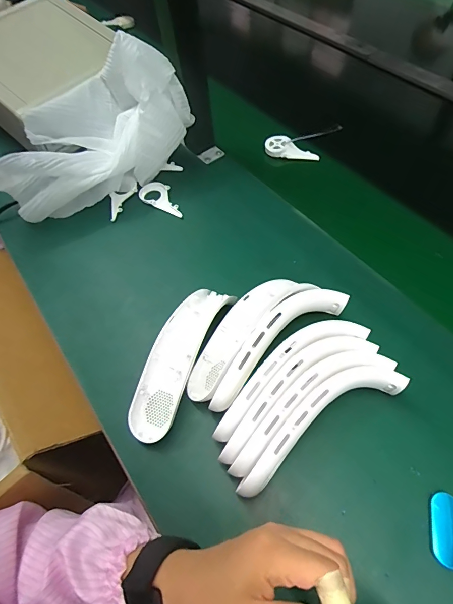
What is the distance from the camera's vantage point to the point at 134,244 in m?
0.562

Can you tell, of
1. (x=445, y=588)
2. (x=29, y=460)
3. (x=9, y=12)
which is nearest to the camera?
(x=445, y=588)

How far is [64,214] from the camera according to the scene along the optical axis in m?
0.600

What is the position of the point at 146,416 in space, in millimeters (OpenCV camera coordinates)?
(-90, 128, 417)

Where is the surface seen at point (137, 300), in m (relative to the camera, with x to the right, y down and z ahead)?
(-0.121, -0.002, 0.505)

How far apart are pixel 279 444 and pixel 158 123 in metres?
0.482

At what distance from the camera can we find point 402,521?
0.349 metres

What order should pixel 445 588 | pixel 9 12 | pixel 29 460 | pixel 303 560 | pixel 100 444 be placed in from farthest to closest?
1. pixel 9 12
2. pixel 100 444
3. pixel 29 460
4. pixel 445 588
5. pixel 303 560

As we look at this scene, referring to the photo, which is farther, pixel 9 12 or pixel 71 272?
pixel 9 12

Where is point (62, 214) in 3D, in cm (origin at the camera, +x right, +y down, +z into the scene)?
(-26.4, -14.2, 59.9)

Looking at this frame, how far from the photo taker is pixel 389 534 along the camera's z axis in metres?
0.344

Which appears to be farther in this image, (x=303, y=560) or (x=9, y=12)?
(x=9, y=12)

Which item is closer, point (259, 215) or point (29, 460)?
point (29, 460)

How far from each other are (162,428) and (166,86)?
1.562 ft

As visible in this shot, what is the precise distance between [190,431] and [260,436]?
0.089 meters

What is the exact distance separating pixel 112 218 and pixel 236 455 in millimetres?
411

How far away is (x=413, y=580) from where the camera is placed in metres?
0.325

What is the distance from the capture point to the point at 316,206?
2.075ft

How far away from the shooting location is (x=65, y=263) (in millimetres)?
554

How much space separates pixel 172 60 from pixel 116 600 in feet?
2.052

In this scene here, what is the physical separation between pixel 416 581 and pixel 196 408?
0.253 meters

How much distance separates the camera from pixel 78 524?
29.4 centimetres

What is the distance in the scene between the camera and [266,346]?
413 mm
